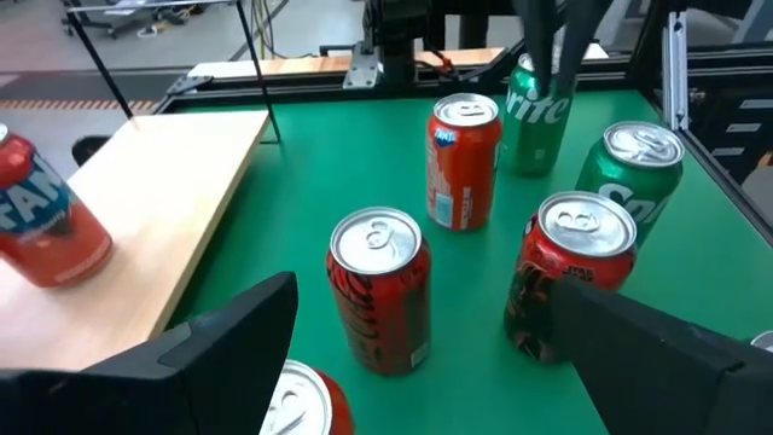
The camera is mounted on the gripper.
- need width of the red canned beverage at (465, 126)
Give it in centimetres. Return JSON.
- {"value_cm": 6.1}
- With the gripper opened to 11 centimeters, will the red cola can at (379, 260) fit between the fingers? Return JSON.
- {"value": true}
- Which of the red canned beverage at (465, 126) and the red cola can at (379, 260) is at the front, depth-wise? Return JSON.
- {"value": "red cola can"}
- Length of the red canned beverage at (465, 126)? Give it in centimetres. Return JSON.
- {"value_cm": 12.7}
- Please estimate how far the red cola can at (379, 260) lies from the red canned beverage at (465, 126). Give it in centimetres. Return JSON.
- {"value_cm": 15.2}
